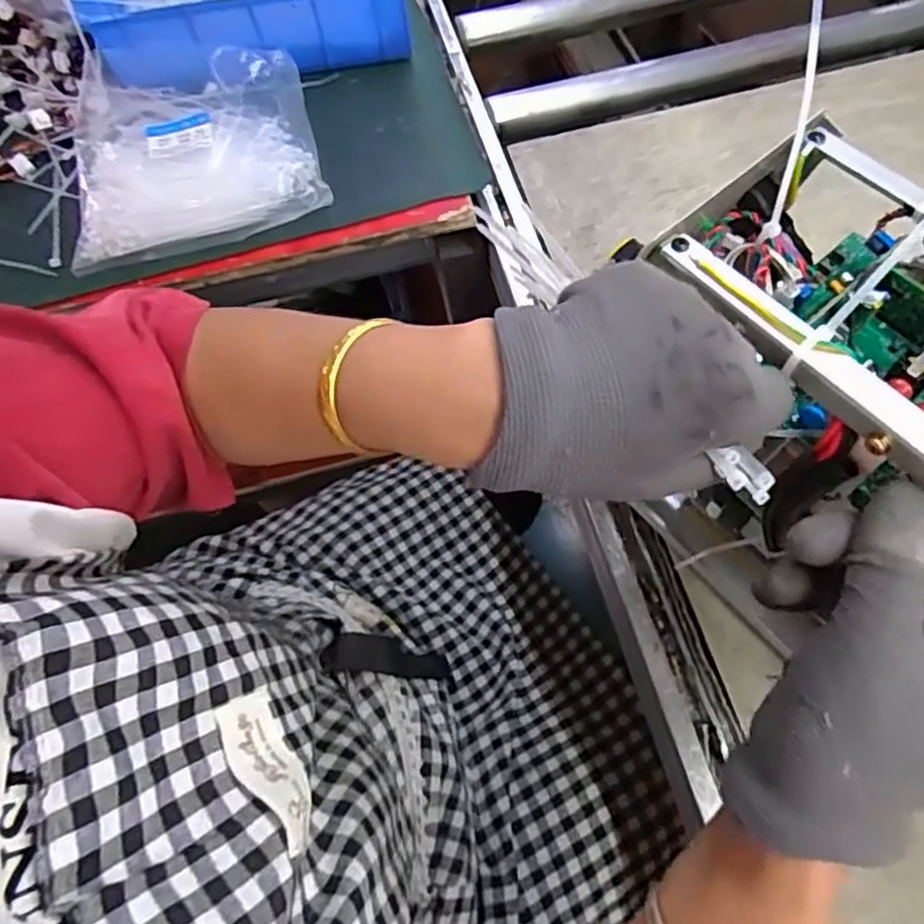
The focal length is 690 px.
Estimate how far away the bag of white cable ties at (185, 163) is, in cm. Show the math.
Opposite edges: (78, 191), (332, 192)
Physical size ~ 22.2 cm
Apparent size = sqrt((332 - 78)**2 + (192 - 191)**2) = 254 px
Distance = focal length * physical size / apparent size = 690 * 22.2 / 254 = 60.3 cm
